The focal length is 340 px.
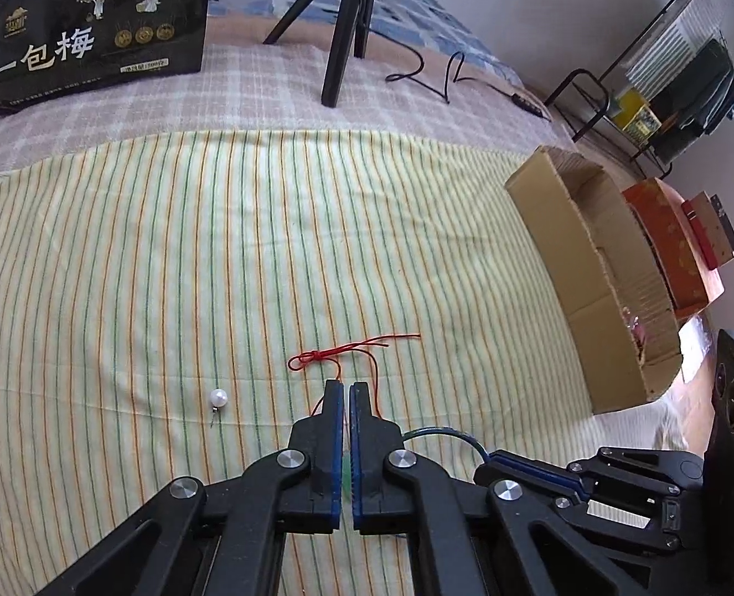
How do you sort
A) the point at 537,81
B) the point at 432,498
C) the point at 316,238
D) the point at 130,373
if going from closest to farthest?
the point at 432,498
the point at 130,373
the point at 316,238
the point at 537,81

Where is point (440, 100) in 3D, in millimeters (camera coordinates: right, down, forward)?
(93, -239, 360)

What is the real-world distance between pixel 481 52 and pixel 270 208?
0.754 m

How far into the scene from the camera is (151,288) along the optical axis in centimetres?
15.8

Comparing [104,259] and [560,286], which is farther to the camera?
[560,286]

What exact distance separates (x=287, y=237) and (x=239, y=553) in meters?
0.181

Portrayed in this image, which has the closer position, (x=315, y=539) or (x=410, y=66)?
(x=315, y=539)

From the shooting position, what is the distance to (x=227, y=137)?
0.215m

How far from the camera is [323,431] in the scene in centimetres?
8.8

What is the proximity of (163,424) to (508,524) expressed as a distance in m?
0.153

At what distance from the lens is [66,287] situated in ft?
0.443

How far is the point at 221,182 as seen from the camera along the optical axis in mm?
200

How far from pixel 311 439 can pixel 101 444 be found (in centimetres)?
12.3

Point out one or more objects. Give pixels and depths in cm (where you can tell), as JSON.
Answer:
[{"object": "open cardboard box", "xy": [572, 265], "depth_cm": 26.3}, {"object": "striped cloth", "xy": [121, 288], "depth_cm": 15.1}, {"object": "tripod", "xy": [342, 33], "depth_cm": 24.5}, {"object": "black cable", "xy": [445, 93]}, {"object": "pearl earring", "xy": [219, 398], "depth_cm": 15.0}, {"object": "red string necklace", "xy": [342, 351]}]

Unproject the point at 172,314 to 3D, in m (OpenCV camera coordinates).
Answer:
(-0.101, 0.008, 0.158)

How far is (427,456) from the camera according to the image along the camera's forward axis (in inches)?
7.10

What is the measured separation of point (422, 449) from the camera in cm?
18.1

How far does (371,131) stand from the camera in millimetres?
266
